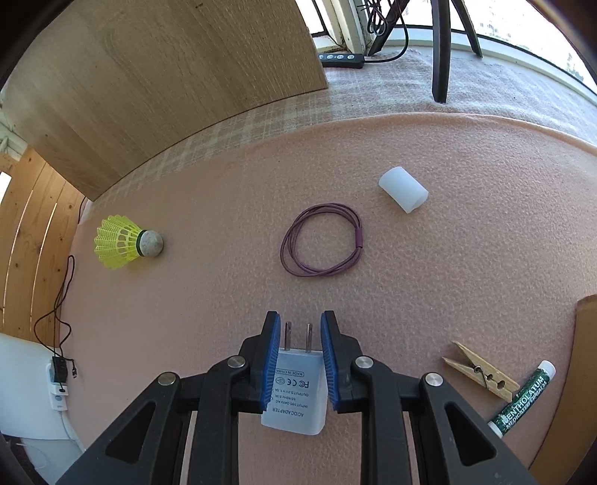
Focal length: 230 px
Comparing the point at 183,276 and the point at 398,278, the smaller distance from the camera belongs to the point at 398,278.
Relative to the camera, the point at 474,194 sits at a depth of 12.0 cm.
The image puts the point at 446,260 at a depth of 11.7 cm.
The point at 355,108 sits 17.7 cm from the camera.
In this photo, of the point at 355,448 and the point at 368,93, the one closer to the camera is the point at 355,448.
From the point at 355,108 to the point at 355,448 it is 26.7 cm.
